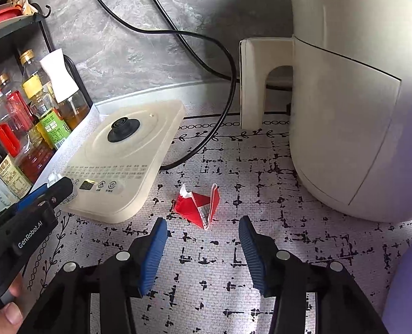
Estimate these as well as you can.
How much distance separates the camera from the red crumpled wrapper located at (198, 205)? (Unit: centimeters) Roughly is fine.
18 cm
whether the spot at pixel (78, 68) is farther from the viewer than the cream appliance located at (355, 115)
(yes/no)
yes
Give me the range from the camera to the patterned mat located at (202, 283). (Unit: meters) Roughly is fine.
0.13 m
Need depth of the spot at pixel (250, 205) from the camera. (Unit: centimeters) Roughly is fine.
18 cm
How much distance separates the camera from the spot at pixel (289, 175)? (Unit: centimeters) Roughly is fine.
19 cm
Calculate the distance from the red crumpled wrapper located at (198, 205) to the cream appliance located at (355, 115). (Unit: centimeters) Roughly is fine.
16 cm
